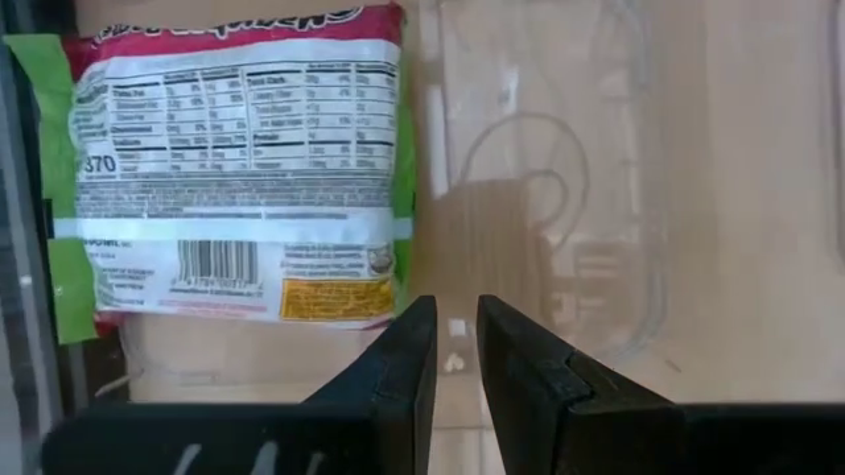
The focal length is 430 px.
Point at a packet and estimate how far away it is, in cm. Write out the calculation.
Position in the image: (230, 178)
Edge pixels: (204, 30), (227, 317)
Size in the image = sqrt((227 - 204)^2 + (317 - 30)^2) = 288 px
Real size ≈ 9.4 cm
Distance from the camera = focal length * real size / size in the image = 430 * 9.4 / 288 = 14.0 cm
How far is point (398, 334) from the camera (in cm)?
7.9
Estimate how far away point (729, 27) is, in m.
0.146
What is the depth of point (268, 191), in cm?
13.4
